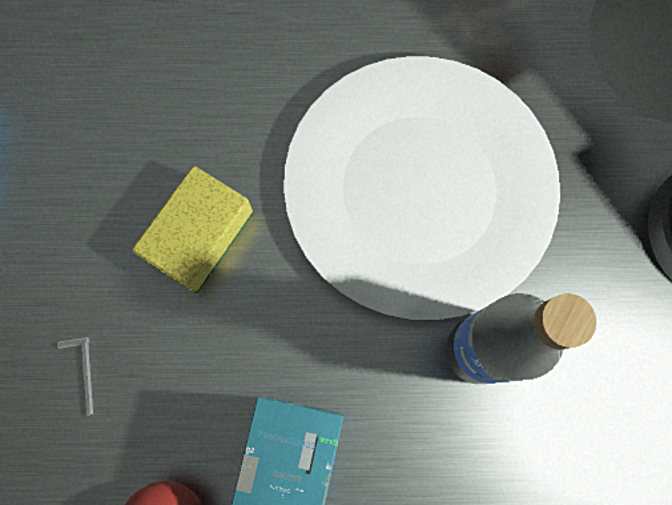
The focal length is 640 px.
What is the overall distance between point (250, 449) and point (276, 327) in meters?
0.133

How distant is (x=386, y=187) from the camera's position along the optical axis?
1.991 feet

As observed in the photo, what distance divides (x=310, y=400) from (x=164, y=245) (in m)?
0.185

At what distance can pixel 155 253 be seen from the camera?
555mm

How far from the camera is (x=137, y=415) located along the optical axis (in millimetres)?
565

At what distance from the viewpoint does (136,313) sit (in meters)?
0.585

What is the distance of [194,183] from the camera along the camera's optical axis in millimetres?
569

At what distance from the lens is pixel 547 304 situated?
0.354 metres

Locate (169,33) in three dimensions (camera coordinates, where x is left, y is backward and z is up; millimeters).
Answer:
(166, -646, 218)

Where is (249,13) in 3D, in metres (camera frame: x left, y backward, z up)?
(0.087, -0.651, 0.240)

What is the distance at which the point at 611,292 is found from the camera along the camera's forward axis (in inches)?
23.18

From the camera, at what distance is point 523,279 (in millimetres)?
567

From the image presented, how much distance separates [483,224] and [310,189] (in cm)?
16.4

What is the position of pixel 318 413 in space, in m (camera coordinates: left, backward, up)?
(0.013, -0.479, -0.119)

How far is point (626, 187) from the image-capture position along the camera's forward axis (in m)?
0.611
